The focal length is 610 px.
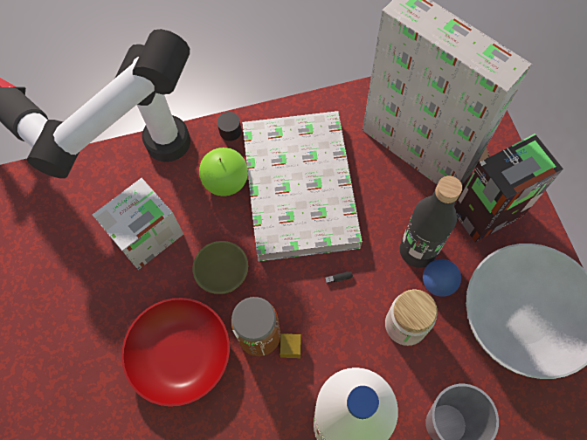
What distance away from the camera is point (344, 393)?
611mm

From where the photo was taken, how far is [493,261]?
91.2cm

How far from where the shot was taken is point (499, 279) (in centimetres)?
92.9

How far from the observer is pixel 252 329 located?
80.6cm

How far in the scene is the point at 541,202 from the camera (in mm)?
992

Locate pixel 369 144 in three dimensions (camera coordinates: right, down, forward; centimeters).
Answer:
(13.0, -13.0, 104.0)

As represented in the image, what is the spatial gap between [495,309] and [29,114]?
0.756 meters

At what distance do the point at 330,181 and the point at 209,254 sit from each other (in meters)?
0.227

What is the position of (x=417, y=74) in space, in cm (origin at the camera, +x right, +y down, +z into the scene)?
(16.9, -19.9, 82.5)

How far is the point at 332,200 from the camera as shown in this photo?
3.168 feet

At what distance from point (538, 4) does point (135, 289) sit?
1915mm

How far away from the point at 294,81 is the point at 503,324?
137.4 cm

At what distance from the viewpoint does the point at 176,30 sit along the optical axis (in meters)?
2.183

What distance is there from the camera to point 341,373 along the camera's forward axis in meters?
0.659

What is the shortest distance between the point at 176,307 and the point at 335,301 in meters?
0.243

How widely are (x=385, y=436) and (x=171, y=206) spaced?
0.536 m

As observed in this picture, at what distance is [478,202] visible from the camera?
893 millimetres

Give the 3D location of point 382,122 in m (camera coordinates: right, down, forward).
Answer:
(0.144, -0.159, 0.984)
